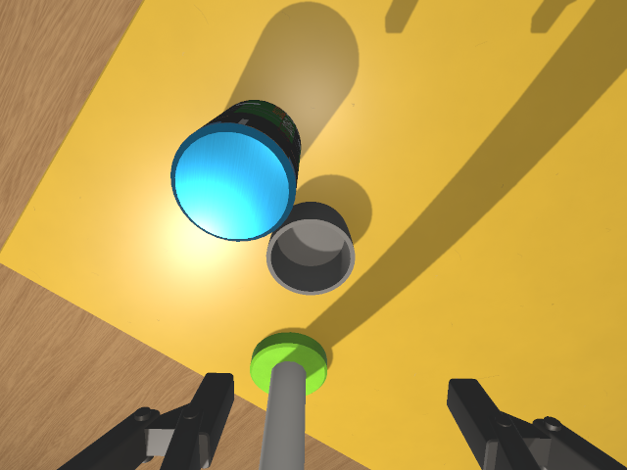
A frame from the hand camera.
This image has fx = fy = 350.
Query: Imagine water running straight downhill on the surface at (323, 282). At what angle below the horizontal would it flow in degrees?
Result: 89°
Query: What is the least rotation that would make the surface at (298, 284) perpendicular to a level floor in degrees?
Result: 2°
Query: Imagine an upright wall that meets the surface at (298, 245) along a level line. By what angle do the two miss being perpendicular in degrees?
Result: 0°
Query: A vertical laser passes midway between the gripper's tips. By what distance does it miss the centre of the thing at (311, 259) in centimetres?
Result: 5 centimeters
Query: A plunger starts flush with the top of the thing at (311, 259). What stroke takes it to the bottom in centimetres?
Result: 4 centimeters
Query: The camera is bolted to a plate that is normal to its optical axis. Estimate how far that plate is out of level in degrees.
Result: 28°
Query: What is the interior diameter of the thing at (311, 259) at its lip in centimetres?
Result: 7 centimeters
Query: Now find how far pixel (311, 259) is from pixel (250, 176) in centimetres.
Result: 16 centimeters
